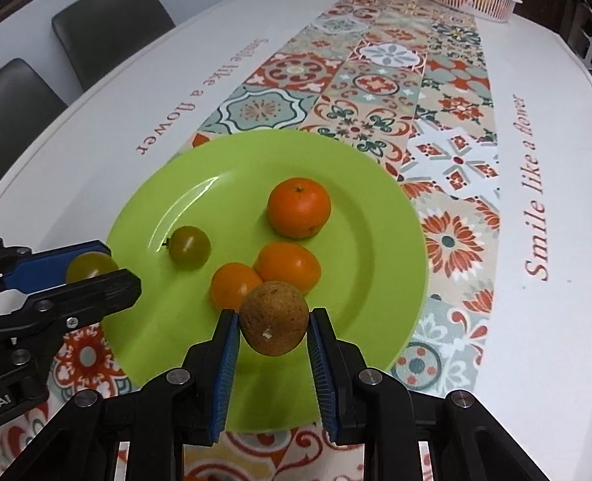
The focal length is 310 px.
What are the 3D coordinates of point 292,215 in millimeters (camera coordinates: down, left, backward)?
(-15, 2, -191)

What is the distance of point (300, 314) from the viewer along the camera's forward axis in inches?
4.48

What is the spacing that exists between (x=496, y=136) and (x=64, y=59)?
1.065 m

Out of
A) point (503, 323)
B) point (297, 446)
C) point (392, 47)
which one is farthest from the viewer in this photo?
point (392, 47)

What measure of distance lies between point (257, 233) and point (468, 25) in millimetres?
605

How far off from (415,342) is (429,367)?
0.062 ft

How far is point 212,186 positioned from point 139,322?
0.117m

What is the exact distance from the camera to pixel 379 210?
0.672 ft

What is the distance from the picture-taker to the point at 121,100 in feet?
1.170

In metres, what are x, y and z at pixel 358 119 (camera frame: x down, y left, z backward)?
(-0.116, -0.062, -0.283)

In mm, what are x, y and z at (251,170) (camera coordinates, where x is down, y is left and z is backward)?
(-55, 34, -240)

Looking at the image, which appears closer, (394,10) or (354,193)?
(354,193)

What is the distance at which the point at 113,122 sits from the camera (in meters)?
0.327

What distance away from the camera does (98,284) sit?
4.34 inches

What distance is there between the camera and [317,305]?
18.6cm

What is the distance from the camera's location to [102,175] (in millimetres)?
275

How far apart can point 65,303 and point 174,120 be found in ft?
0.891

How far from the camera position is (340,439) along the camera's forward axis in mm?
67

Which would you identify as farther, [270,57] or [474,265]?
[270,57]

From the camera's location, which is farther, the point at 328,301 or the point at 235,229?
the point at 235,229

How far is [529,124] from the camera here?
27.6 centimetres

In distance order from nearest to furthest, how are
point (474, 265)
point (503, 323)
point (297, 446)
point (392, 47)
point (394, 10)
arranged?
point (297, 446) → point (503, 323) → point (474, 265) → point (392, 47) → point (394, 10)

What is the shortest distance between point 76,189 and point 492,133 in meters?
0.443
